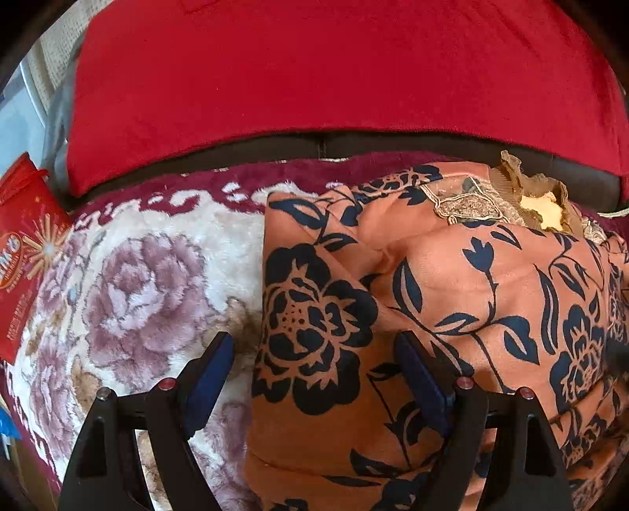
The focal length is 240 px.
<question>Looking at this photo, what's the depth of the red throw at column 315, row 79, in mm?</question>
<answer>The camera is 197 mm from the red throw at column 315, row 79.</answer>
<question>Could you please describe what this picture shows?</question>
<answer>Two black gripper jaws reach over an orange cloth with dark floral patterns on a plush floral blanket, with a red cloth draped behind and a red packet at the left.</answer>
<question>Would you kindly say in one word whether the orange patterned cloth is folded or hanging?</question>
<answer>Folded</answer>
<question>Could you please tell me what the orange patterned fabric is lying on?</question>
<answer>A plush floral blanket</answer>
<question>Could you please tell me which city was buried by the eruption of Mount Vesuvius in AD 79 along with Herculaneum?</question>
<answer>Pompeii was buried by that eruption.</answer>
